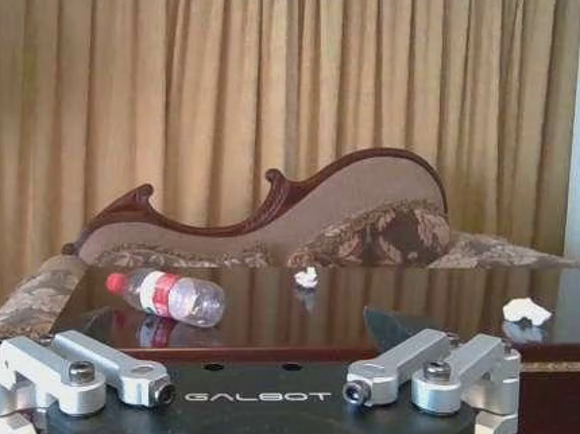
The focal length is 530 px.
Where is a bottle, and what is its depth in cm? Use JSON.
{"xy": [189, 301], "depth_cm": 75.6}
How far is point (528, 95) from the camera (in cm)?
304.5
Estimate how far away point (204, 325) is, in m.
0.769
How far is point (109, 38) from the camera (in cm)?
272.9
